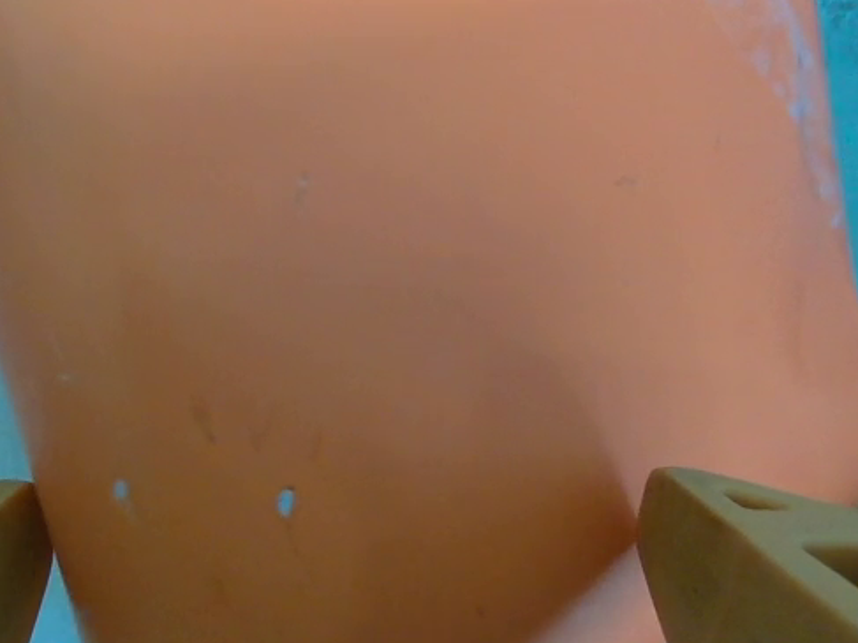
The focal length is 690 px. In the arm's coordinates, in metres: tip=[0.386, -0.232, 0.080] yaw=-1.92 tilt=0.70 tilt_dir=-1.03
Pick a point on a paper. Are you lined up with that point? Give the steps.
Paper: pixel (392, 187)
Spot straight below the gripper: (337, 503)
Gap right in the image ≈ 0.003 m
Gap up in the image ≈ 0.042 m
Image right, in the arm's axes = (cos(yaw), sin(yaw)) = (cos(-1.92), sin(-1.92)) = (-0.342, -0.940)
Image up, in the arm's axes = (-sin(yaw), cos(yaw)) = (0.940, -0.342)
Move = gap right × image right + gap up × image up = 0.003 × (-0.342, -0.940) + 0.042 × (0.940, -0.342) = (0.038, -0.017) m
Goal = tip + move = (0.386, -0.232) + (0.038, -0.017) = (0.424, -0.249) m
Distance to move = √(0.038² + (-0.017)²) = 0.042 m
Lined up (within 0.02 m)? 0.042 ≥ 0.02, so no
